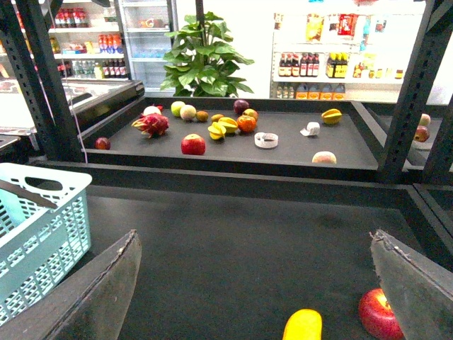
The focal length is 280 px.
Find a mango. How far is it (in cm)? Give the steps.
Pixel: (304, 325)
Edges: (286, 324), (322, 324)
Apparent span = 322 - 286 = 36 px
Real span ~ 6.0 cm
Depth = focal length * real span / apparent span = 280 * 6.0 / 36 = 46.7 cm
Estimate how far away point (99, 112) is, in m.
1.245
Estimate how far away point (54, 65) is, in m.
0.829
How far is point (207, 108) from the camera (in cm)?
159.6
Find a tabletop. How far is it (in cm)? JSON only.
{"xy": [233, 256], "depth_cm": 65.5}
